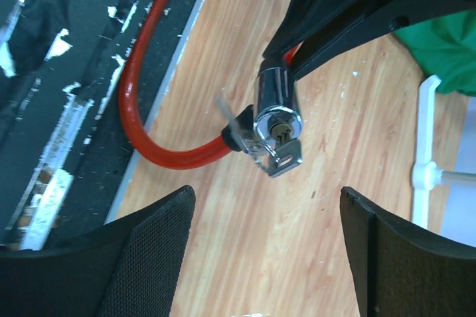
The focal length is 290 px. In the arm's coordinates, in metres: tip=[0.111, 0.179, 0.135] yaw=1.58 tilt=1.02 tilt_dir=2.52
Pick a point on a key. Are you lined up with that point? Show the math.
Key: pixel (284, 160)
Spot straight below the gripper: (171, 168)
Error right in the image ≈ -0.006 m (measured parallel to the ground, though from here the point appears right of the landing spot)
Error up in the image ≈ 0.019 m
Image right, in the arm's axes = (cos(yaw), sin(yaw)) = (cos(1.58), sin(1.58)) = (-0.009, 1.000)
Image up, in the arm's axes = (-sin(yaw), cos(yaw)) = (-1.000, -0.009)
Move = error right * image right + error up * image up = -0.006 * (-0.009, 1.000) + 0.019 * (-1.000, -0.009) = (-0.019, -0.006) m
Goal = tip + move = (0.111, 0.179) + (-0.019, -0.006) = (0.092, 0.173) m
Length of the move = sqrt((-0.019)^2 + (-0.006)^2) = 0.01992 m
Lined up (within 0.02 m)? 0.01992 < 0.02, so yes
